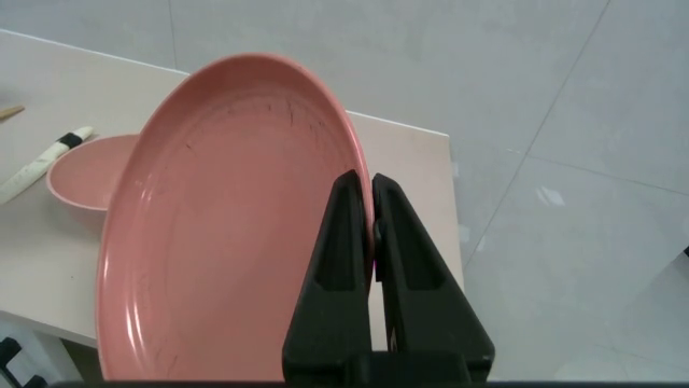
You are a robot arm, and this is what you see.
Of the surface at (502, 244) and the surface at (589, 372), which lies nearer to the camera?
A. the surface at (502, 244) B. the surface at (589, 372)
A
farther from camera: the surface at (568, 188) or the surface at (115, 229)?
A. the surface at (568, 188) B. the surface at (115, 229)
A
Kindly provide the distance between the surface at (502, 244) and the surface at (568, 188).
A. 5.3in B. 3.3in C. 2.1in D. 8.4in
D
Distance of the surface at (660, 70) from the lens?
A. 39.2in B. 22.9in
B
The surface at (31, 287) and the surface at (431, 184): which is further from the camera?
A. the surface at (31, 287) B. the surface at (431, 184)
B
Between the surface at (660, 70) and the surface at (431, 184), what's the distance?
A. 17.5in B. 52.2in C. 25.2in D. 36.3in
A
